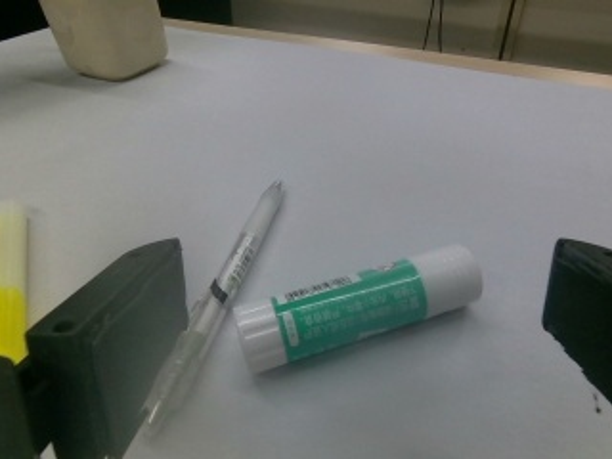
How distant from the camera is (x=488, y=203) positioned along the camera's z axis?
0.225 meters

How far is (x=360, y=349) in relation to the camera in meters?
0.162

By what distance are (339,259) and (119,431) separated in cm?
14.1

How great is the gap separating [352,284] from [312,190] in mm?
102

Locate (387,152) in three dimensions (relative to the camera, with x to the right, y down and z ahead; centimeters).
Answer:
(5.4, -5.2, 27.4)

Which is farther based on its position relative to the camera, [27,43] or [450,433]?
[27,43]

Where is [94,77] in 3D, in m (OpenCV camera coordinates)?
(-0.205, -0.148, 0.414)

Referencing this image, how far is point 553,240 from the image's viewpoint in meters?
0.200

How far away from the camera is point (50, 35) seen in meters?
0.549

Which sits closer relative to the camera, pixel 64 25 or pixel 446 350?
pixel 446 350

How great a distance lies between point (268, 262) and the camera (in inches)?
7.95

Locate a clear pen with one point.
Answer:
(230, 278)

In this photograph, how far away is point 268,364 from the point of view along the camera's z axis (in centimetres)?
14.8

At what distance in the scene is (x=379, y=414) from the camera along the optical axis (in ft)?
0.464

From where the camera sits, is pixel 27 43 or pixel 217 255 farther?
pixel 27 43

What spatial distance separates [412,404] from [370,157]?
0.167 metres

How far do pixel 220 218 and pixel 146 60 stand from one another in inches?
10.38

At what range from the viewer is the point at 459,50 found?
1387mm
